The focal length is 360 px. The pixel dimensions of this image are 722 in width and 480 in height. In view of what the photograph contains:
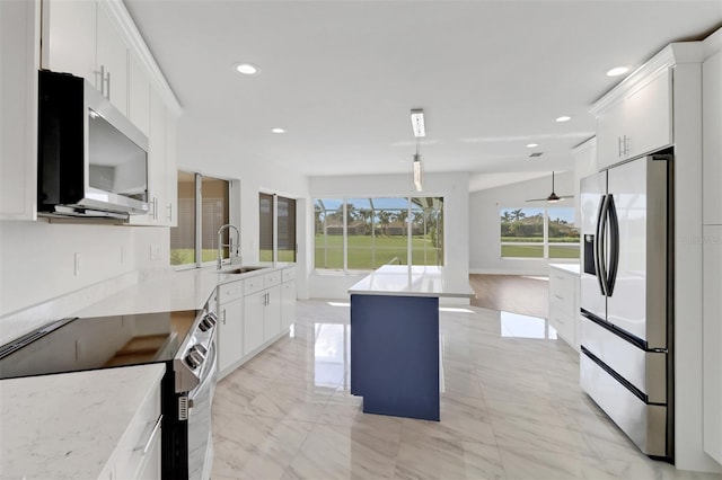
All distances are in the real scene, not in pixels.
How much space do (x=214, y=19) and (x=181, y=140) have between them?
6.75ft

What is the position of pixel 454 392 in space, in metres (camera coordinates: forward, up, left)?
(3.03, -1.30, -0.79)

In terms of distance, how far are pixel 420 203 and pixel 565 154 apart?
262cm

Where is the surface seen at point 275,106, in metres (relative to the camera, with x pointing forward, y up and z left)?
(3.13, 1.17, 0.75)

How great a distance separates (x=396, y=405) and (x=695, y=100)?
2663mm

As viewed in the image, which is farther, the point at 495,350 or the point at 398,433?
the point at 495,350

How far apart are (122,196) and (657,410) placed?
3062mm

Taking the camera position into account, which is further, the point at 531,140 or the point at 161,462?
the point at 531,140

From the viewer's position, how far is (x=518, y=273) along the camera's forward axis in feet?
36.1

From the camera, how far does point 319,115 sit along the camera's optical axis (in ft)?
11.1

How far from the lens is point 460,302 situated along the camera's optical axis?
6645mm

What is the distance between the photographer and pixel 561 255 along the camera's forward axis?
10992 millimetres

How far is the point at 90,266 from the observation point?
6.88 ft

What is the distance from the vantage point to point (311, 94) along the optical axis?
2.85 meters

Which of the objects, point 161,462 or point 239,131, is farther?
point 239,131

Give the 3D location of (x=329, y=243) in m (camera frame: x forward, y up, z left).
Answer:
(7.35, -0.08, 0.64)

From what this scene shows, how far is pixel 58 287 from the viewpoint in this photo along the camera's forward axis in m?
1.75

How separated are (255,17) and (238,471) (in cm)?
247

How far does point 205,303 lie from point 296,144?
295cm

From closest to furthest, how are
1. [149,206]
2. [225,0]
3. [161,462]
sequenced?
1. [161,462]
2. [225,0]
3. [149,206]

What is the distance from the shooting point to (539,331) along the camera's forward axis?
16.0ft

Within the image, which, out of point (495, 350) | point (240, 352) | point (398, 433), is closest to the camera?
point (398, 433)

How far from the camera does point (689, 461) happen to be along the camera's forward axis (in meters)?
2.03
